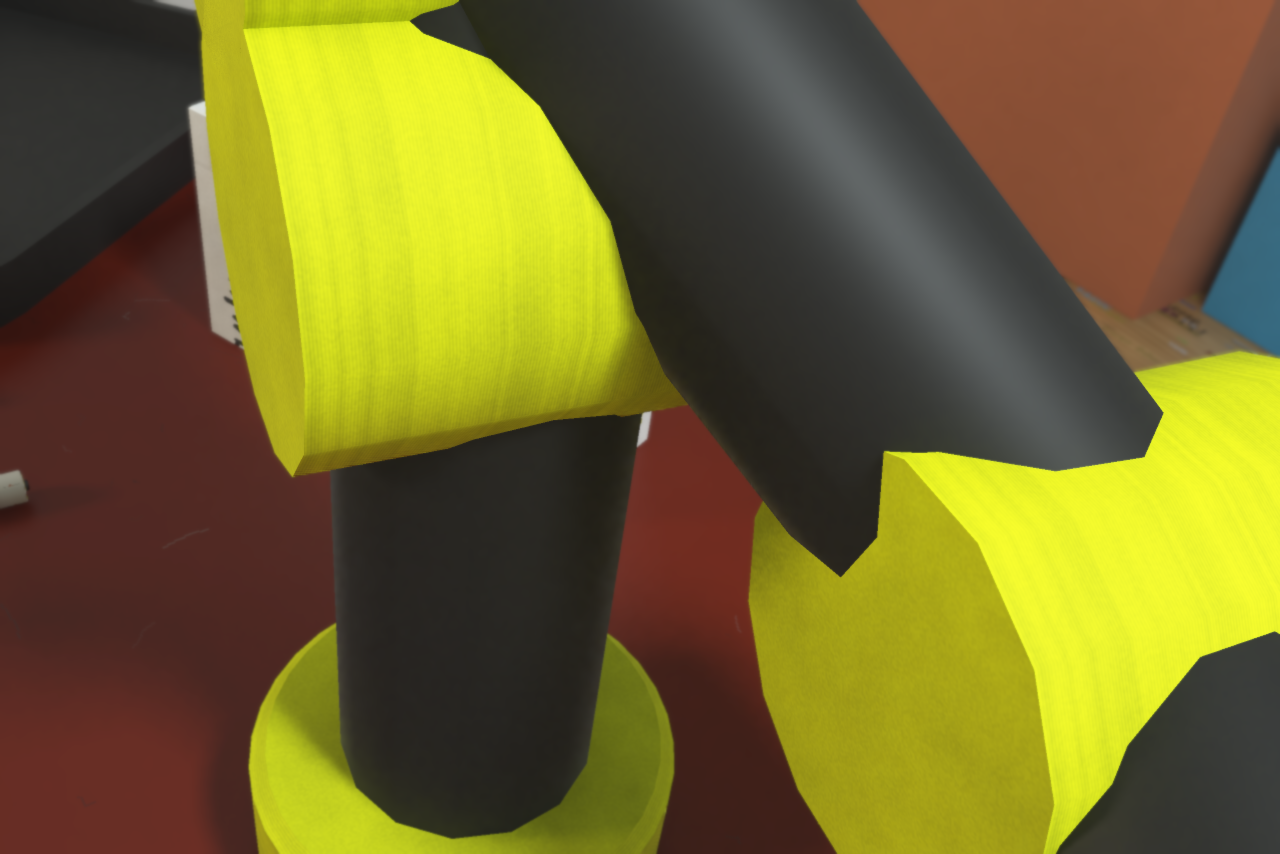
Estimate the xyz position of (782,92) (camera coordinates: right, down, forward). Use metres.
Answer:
(0.021, -0.048, 0.184)

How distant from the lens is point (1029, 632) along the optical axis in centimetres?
17.0

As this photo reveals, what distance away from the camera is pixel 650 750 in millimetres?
326

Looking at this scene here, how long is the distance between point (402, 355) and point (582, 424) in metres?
0.048

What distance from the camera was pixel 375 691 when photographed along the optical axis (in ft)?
0.912

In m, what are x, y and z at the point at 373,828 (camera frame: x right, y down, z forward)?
(-0.062, 0.094, 0.300)

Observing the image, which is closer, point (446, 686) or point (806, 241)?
point (806, 241)

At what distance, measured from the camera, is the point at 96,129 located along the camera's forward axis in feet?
1.975

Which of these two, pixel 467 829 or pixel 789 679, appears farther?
pixel 467 829

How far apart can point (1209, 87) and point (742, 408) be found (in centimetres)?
188.6

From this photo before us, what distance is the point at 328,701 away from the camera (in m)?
0.326

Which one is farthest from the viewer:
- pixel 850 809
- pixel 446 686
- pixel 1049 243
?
pixel 1049 243

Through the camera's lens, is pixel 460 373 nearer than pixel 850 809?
Yes

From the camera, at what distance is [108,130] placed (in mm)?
603

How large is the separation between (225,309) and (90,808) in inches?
8.22

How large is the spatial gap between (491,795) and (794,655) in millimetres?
99

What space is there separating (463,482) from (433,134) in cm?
6.9

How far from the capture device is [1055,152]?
81.82 inches

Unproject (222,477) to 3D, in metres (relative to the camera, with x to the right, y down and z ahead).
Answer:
(-0.142, 0.017, 0.435)

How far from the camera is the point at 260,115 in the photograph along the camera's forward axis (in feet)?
0.595

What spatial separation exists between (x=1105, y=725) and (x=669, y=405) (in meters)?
0.099

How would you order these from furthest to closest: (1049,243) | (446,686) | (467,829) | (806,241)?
(1049,243) > (467,829) > (446,686) > (806,241)

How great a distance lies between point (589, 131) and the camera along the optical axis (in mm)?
190
